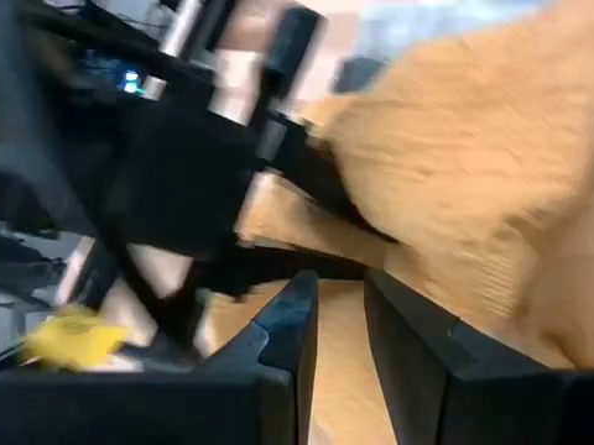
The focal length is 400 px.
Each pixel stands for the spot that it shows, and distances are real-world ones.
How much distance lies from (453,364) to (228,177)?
11.5cm

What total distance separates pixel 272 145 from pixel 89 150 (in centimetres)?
7.5

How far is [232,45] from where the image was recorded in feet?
1.650

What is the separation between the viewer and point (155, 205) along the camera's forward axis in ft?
0.474

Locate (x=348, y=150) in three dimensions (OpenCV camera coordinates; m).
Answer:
(0.025, -0.035, 0.196)

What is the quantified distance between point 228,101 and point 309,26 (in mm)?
306

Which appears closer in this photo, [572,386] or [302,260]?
[572,386]

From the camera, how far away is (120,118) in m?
0.137

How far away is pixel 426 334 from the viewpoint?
0.227ft

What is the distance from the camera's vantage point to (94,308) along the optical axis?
0.551 m

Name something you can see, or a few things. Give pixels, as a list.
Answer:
- towel (503, 147)

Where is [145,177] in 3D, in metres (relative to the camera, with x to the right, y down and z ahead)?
(-0.053, -0.016, 0.141)

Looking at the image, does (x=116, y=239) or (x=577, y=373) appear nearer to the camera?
(x=577, y=373)

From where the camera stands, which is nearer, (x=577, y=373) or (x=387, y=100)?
(x=577, y=373)

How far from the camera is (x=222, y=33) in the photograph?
1.738 ft

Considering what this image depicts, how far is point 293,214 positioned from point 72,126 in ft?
0.426

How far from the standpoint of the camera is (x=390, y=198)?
0.582 feet

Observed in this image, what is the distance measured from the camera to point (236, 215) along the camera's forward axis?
0.161 metres
